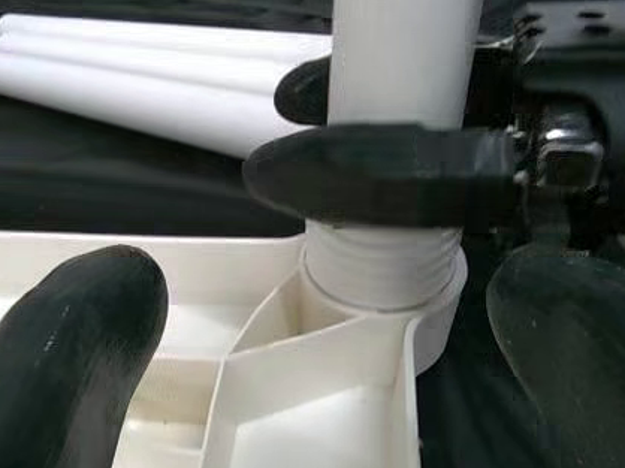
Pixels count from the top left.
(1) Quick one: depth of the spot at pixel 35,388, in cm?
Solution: 6.0
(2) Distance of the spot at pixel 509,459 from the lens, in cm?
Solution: 19.9
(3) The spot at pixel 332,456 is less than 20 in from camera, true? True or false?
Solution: true
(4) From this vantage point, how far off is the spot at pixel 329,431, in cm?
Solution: 19.6
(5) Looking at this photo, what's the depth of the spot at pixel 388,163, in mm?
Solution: 143
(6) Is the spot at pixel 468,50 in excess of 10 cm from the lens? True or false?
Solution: true
